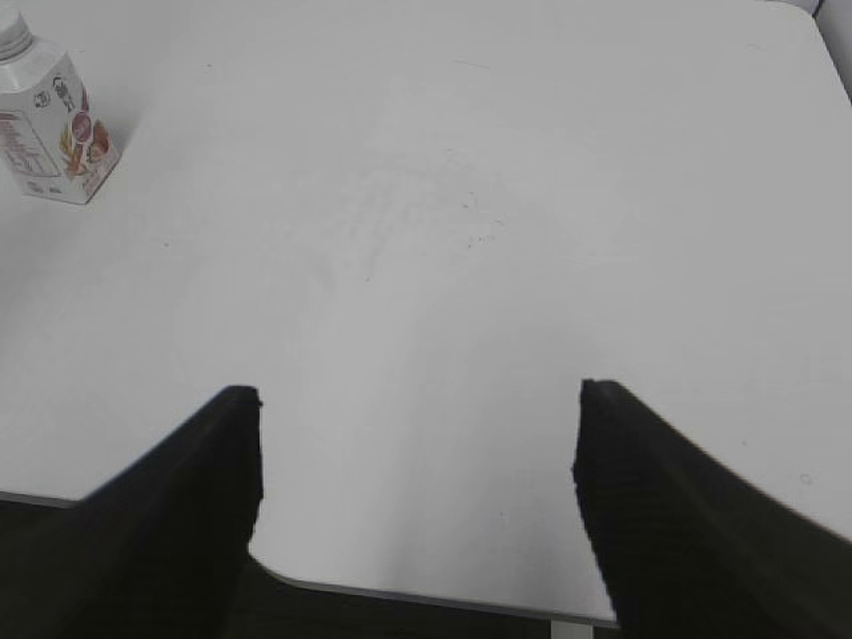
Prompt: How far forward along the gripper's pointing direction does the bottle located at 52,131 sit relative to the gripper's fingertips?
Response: That'd be 31.6 centimeters.

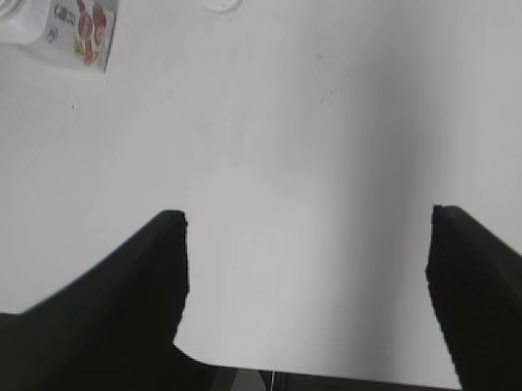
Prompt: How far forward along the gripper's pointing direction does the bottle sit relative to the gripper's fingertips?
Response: That'd be 22.7 centimeters.

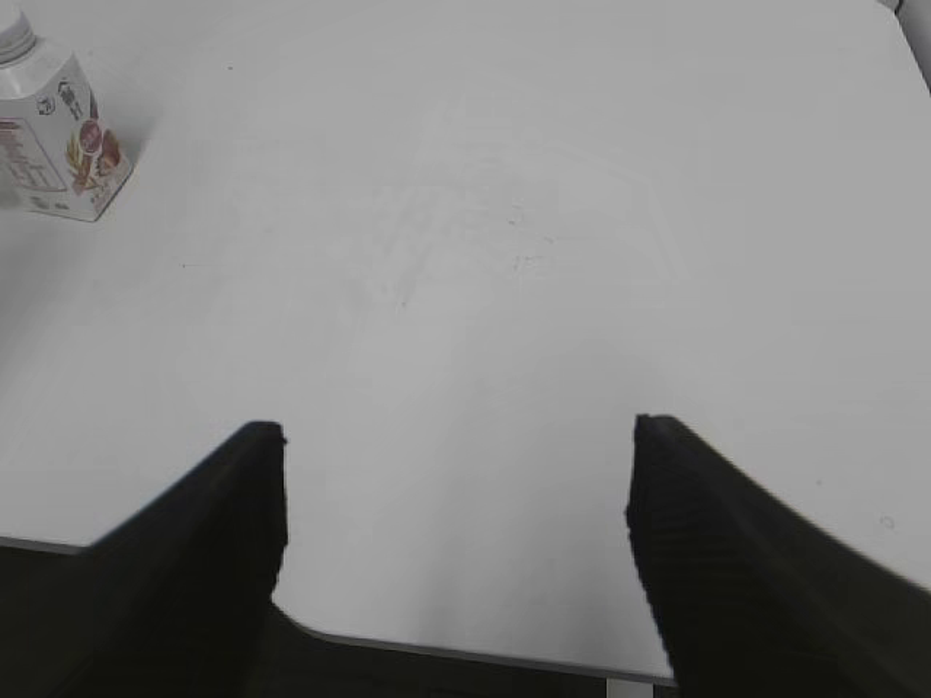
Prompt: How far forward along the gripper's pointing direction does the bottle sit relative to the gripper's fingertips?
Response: That'd be 31.4 centimeters.

